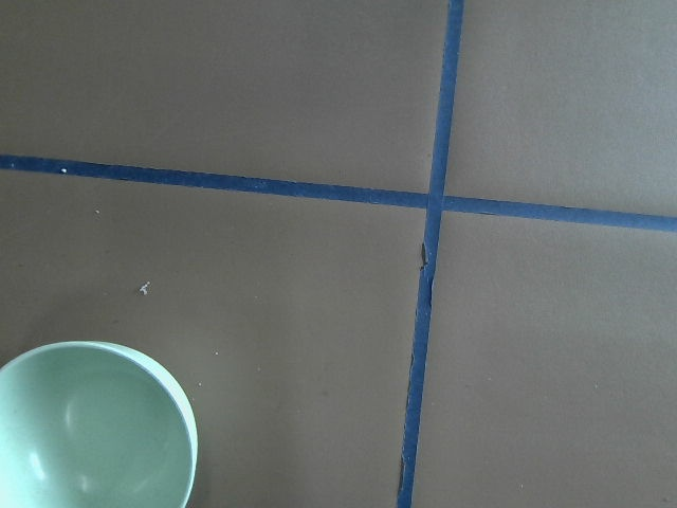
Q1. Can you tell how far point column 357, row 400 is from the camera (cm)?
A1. Around 33.9 centimetres.

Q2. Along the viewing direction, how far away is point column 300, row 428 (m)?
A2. Around 0.340 metres.

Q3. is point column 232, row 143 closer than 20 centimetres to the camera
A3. No.

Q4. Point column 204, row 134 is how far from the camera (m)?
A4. Around 0.329 metres.

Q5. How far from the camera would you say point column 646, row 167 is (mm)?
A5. Around 333 millimetres.

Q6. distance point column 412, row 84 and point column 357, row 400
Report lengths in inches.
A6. Around 8.6 inches.

